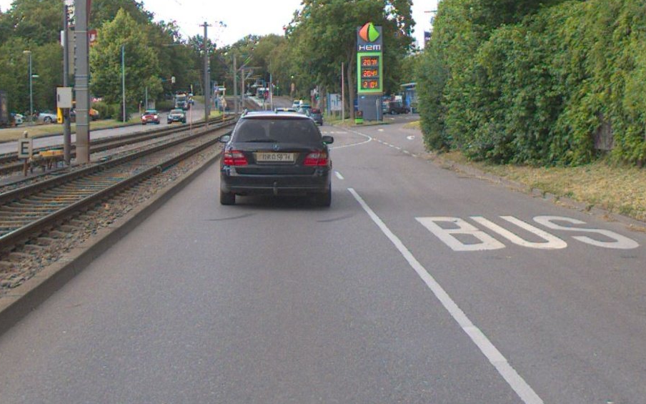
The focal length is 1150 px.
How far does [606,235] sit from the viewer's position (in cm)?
1418

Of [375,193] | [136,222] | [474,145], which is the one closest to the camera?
[136,222]

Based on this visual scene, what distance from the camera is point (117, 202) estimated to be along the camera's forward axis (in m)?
18.1

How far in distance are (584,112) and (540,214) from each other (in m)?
7.10

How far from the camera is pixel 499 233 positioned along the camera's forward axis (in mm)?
14558

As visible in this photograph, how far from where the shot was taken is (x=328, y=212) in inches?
704

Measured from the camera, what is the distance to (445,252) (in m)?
12.7

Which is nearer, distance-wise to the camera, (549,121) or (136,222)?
(136,222)

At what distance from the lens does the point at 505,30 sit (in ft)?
86.8

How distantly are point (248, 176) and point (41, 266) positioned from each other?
7031 millimetres

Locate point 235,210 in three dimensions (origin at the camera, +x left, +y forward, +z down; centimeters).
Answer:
(135, 1781, 12)

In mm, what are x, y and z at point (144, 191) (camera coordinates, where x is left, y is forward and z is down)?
(3188, 20666, -188)

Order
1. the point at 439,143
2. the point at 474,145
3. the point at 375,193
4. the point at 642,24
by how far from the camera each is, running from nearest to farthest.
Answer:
the point at 642,24, the point at 375,193, the point at 474,145, the point at 439,143

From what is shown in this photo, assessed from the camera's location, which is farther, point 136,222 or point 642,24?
point 642,24

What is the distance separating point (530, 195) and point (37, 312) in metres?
13.5

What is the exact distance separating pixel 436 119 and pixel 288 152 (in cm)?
1969

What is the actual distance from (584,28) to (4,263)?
15283 millimetres

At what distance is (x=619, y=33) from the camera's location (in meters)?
21.0

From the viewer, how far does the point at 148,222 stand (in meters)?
15.7

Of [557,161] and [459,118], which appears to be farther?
[459,118]

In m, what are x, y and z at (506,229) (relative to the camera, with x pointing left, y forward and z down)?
(-2.37, 15.02, 0.33)

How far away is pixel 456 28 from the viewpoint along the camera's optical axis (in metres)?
32.6

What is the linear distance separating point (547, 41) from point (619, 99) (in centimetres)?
478
